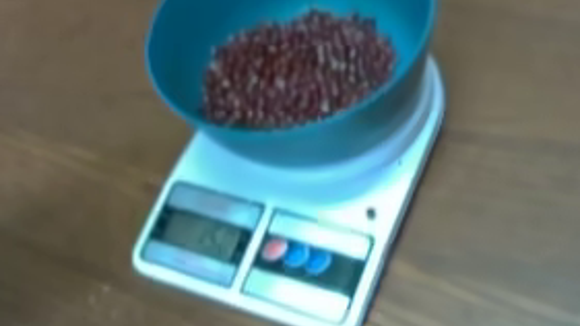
The distance from the camera to the surface at (213,120) comes out to 41.2 centimetres.
Of the surface at (91,15) and the surface at (114,254), the one nearer the lens is the surface at (114,254).
The straight-line distance between the surface at (259,3) and the surface at (114,254) is 19.2 centimetres.
The camera is separated from the surface at (259,3) by 46.4 centimetres.
The camera is separated from the surface at (343,17) by 45.7 centimetres.
The estimated depth of the surface at (263,242) from the camera is 40.5 centimetres.
The camera depth at the surface at (461,176) is 41.7 centimetres.
